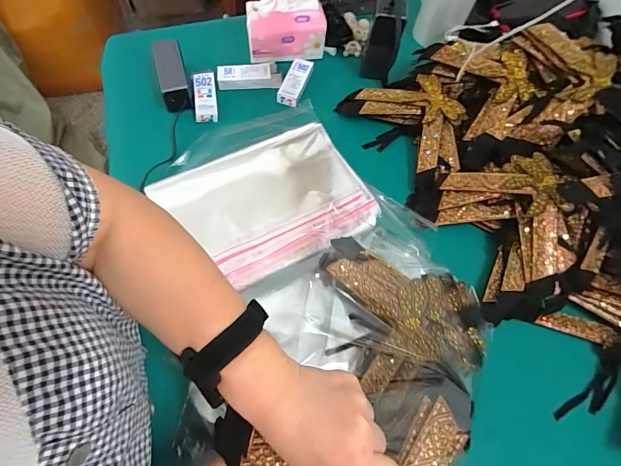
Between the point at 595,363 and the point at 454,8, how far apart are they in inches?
25.00

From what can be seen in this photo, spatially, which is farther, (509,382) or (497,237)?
(497,237)

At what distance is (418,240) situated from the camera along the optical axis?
575mm

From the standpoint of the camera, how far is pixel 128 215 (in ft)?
0.874

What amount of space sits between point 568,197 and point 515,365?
240 mm

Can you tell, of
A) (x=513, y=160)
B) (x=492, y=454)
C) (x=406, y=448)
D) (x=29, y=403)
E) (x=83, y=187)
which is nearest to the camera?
(x=29, y=403)

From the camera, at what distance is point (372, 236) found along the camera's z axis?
57.0 cm

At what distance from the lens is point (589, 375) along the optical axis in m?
0.519

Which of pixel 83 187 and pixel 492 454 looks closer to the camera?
pixel 83 187

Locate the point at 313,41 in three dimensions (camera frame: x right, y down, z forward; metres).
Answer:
(0.003, -0.360, 0.686)

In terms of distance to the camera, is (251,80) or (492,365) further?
(251,80)

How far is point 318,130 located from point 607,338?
1.714ft

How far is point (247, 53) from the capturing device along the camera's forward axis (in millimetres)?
693

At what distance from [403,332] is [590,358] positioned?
0.295m

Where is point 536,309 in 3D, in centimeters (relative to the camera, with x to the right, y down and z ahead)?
(31.9, 10.9, 54.3)

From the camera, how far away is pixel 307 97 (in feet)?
2.224

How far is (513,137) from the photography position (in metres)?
0.588

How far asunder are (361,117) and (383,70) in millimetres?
113

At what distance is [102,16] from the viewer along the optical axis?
128.7 cm

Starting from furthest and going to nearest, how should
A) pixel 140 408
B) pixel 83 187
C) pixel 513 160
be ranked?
pixel 513 160
pixel 140 408
pixel 83 187

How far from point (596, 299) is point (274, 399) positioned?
50.1cm

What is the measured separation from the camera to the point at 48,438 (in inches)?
7.41

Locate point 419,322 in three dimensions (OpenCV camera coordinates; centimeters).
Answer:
(12.3, 10.3, 42.7)
